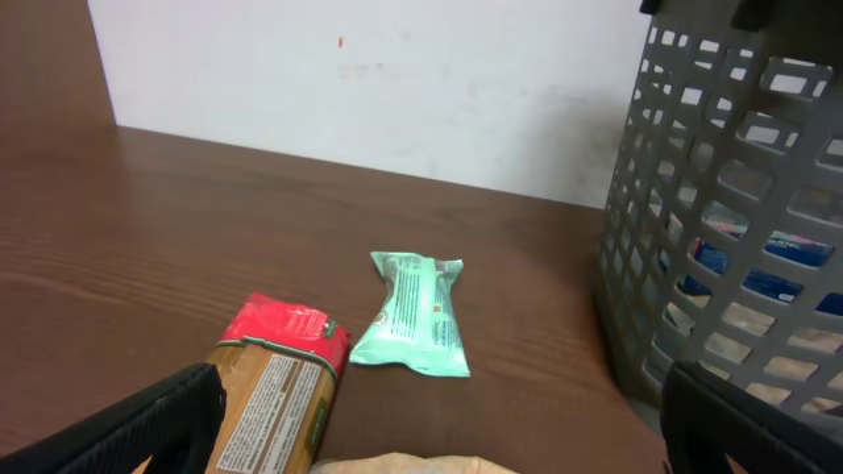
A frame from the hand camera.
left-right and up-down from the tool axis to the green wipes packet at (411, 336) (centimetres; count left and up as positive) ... 1, -13
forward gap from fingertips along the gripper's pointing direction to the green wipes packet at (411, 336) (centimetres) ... 18
